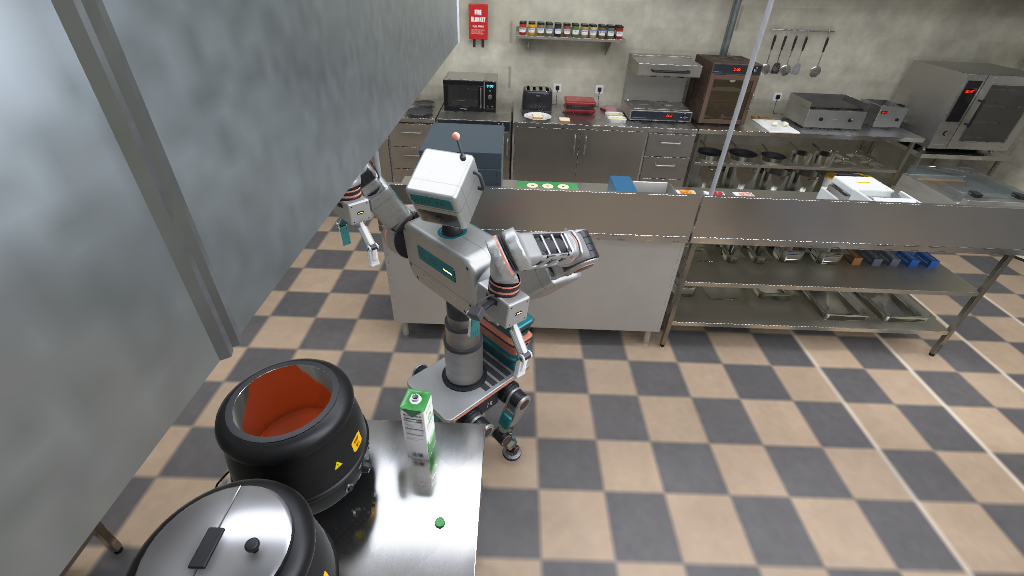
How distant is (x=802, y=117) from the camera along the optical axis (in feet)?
14.24

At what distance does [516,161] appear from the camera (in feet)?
14.38

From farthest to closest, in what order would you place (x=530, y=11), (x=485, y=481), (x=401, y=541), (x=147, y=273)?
(x=530, y=11) > (x=485, y=481) > (x=401, y=541) > (x=147, y=273)

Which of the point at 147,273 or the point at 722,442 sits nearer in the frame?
the point at 147,273

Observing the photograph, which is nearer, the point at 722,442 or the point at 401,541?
the point at 401,541

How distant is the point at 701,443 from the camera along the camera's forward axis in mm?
2416

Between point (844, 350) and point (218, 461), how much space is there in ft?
12.42

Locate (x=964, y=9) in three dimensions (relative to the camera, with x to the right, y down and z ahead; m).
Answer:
(4.181, -2.573, 4.209)

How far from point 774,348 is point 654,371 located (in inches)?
35.54

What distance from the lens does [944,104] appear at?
4099 mm

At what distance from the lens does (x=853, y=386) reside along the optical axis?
9.157 ft

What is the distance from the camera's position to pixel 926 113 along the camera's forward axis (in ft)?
14.03

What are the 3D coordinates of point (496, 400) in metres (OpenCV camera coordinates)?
(-0.070, 0.507, 2.053)

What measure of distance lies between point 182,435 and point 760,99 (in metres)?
5.55

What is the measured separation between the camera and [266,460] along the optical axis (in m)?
1.00

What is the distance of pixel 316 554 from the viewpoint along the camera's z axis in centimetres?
89.8

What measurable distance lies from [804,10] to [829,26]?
1.019 ft

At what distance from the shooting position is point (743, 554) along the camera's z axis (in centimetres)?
196.4

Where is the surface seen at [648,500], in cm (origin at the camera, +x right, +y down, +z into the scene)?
(64.3, 100.2, 214.7)

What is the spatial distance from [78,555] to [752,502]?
9.151 ft

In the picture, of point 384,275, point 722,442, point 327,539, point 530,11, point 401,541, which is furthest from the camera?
point 530,11

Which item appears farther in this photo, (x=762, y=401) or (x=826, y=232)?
(x=762, y=401)

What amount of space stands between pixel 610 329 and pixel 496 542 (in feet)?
4.74
